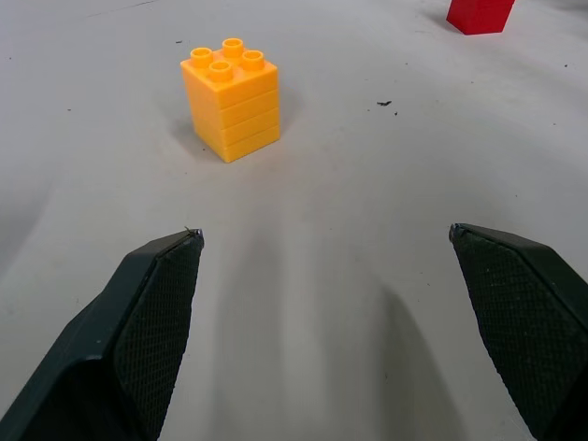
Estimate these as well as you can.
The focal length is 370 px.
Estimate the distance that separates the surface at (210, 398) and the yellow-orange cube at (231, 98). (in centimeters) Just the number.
11.4
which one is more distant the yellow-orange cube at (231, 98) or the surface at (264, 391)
yellow-orange cube at (231, 98)
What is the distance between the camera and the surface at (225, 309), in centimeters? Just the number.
12.6
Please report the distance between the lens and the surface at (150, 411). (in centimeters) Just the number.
6.5
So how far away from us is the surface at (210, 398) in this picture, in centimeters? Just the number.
10.7
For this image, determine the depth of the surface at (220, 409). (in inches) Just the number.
4.1
